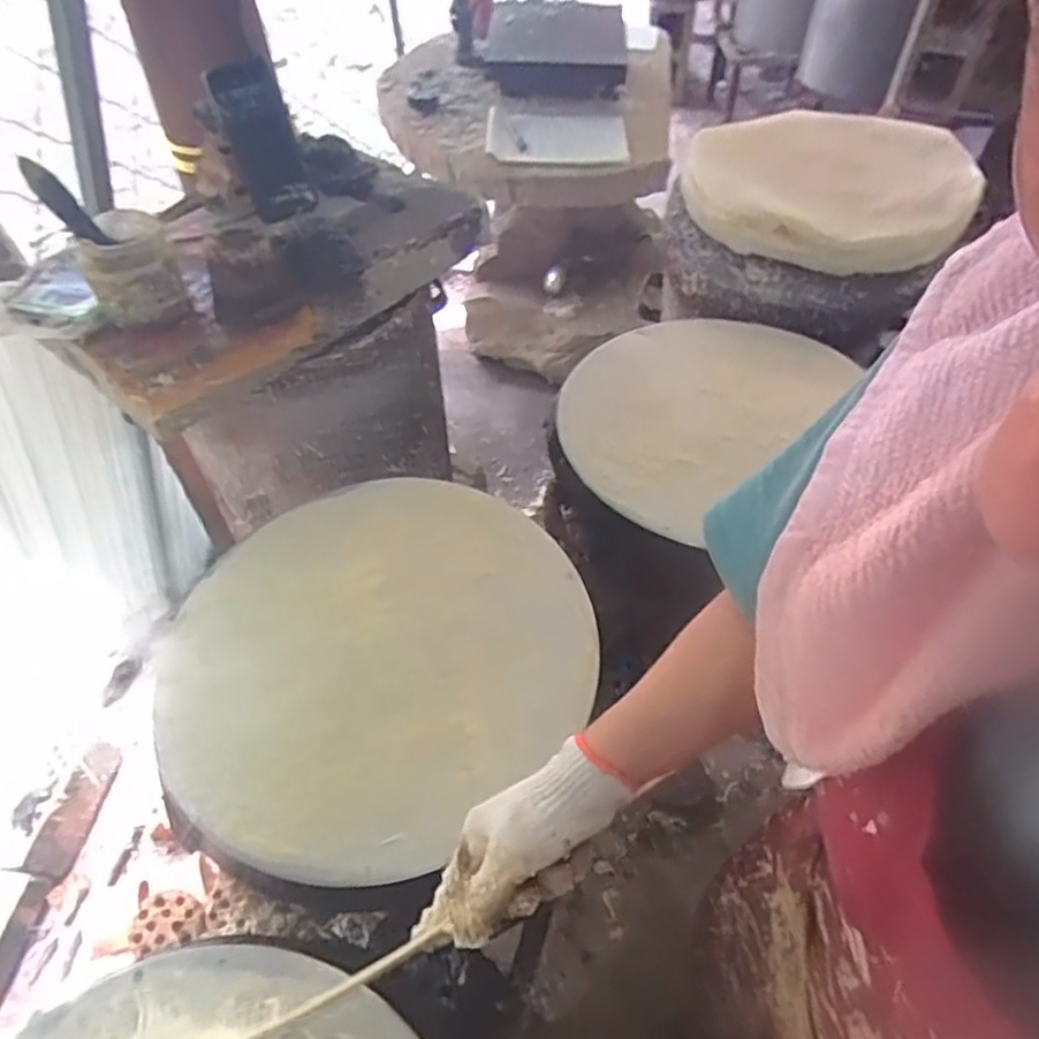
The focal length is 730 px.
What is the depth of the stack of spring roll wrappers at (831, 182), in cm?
105.3
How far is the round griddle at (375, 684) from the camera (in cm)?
66.0
